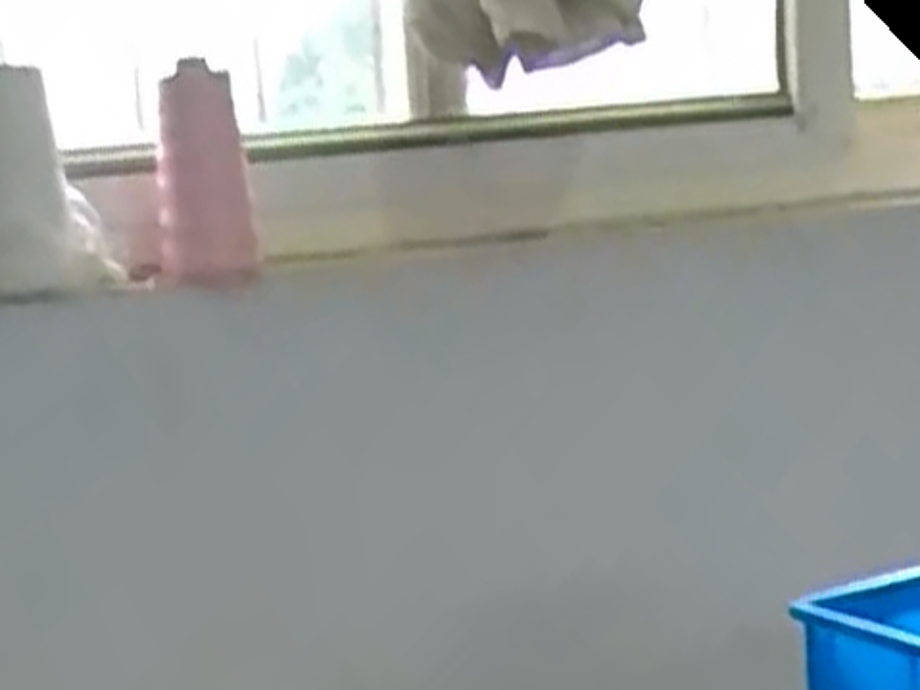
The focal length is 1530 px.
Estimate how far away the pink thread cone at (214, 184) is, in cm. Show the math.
Endpoints: (195, 57), (212, 284)
Physical size ~ 18.2 cm
Apparent size = sqrt((212 - 195)**2 + (284 - 57)**2) = 228 px
Distance = focal length * physical size / apparent size = 1530 * 18.2 / 228 = 122.1 cm
